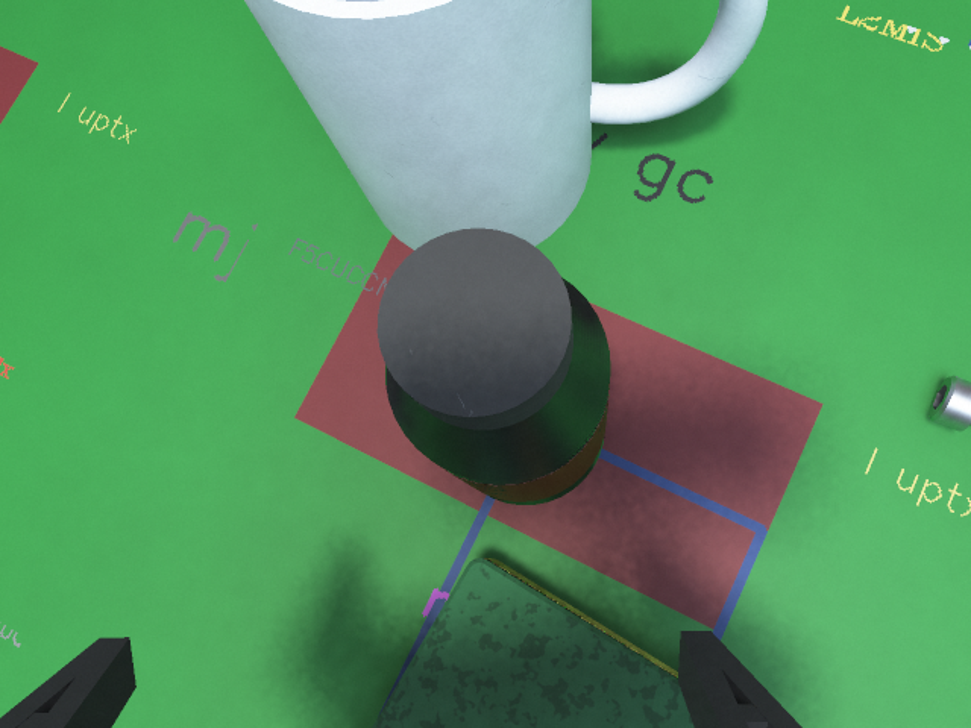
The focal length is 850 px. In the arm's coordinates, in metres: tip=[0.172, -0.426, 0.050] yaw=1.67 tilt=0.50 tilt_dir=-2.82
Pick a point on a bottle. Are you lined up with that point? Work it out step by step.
Bottle: at (495, 366)
Where the gripper would land: (491, 614)
Offset right in the picture: about 0.010 m
Offset up in the picture: about 0.040 m
Picture right, in the arm's axes = (cos(yaw), sin(yaw)) = (cos(1.67), sin(1.67)) = (-0.099, 0.995)
Picture up, in the arm's axes = (-sin(yaw), cos(yaw)) = (-0.995, -0.099)
Move = offset right * picture right + offset up * picture up = 0.010 * (-0.099, 0.995) + 0.040 * (-0.995, -0.099) = (-0.041, 0.006) m
Goal = tip + move = (0.172, -0.426) + (-0.041, 0.006) = (0.131, -0.420) m
Distance to move = sqrt((-0.041)^2 + 0.006^2) = 0.041 m
Lined up (within 0.02 m)? 0.041 >= 0.02, so no
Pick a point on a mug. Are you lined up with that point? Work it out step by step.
Mug: at (477, 102)
Where the gripper would land: (491, 614)
Offset right in the picture: about 0.006 m
Offset up in the picture: about 0.096 m
Picture right, in the arm's axes = (cos(yaw), sin(yaw)) = (cos(1.67), sin(1.67)) = (-0.099, 0.995)
Picture up, in the arm's axes = (-sin(yaw), cos(yaw)) = (-0.995, -0.099)
Move = offset right * picture right + offset up * picture up = 0.006 * (-0.099, 0.995) + 0.096 * (-0.995, -0.099) = (-0.096, -0.004) m
Goal = tip + move = (0.172, -0.426) + (-0.096, -0.004) = (0.076, -0.430) m
Distance to move = sqrt((-0.096)^2 + (-0.004)^2) = 0.096 m
Lined up (within 0.02 m)? 0.096 >= 0.02, so no
